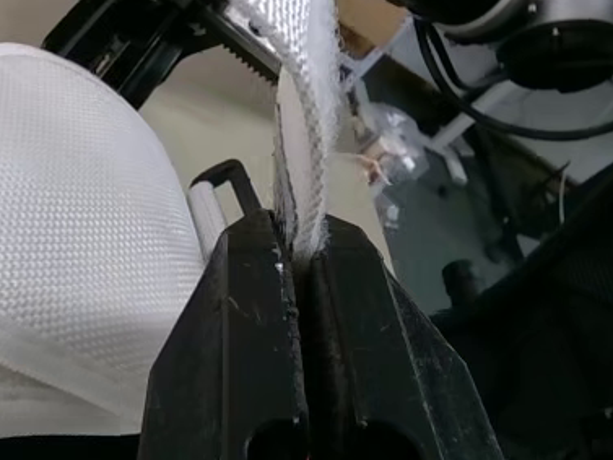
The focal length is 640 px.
Distance, the surface at [108, 213] to the surface at [291, 316]? Use centimeters. Answer: Between the surface at [108, 213] and the surface at [291, 316], the distance is 6.9 centimetres.
Distance, the surface at [23, 254] to the surface at [85, 295]? Use centimeters. Answer: Between the surface at [23, 254] and the surface at [85, 295], the distance is 1.2 centimetres.
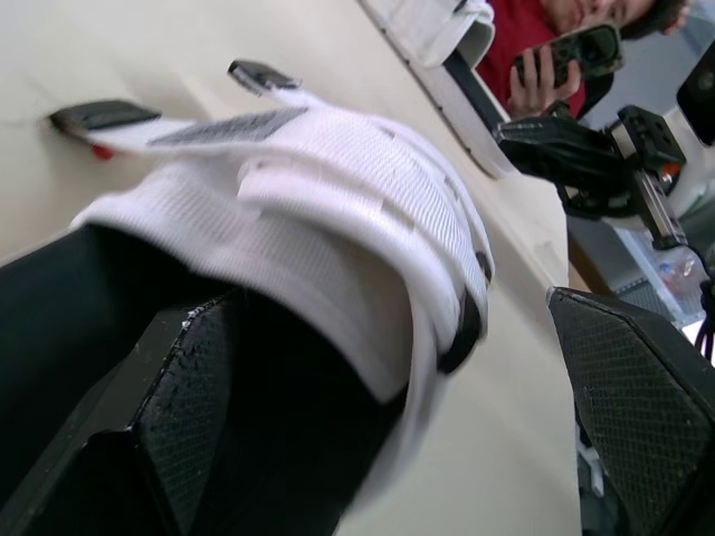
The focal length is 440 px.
Distance, the surface at [364, 377] to the surface at [115, 214]? Use centimeters. Answer: Between the surface at [364, 377] and the surface at [115, 214], the distance is 6.0 centimetres.
Distance, the surface at [661, 423] to the surface at [165, 392]? Use centimeters. Answer: Between the surface at [661, 423] and the surface at [165, 392], the distance is 7.2 centimetres.
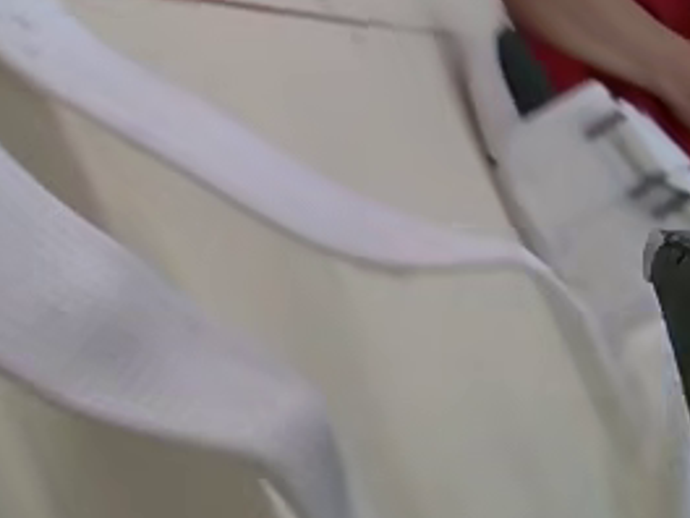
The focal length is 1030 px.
Distance, the surface at [618, 113] to the surface at [427, 121]? Use centimeters. Answer: Between the surface at [618, 113] and the surface at [427, 121], the distance is 9.1 centimetres.
Distance, the surface at [61, 516] to the surface at [100, 184]? Use centimeters. Answer: Between the surface at [61, 516] and the surface at [100, 184], the distance is 5.6 centimetres.
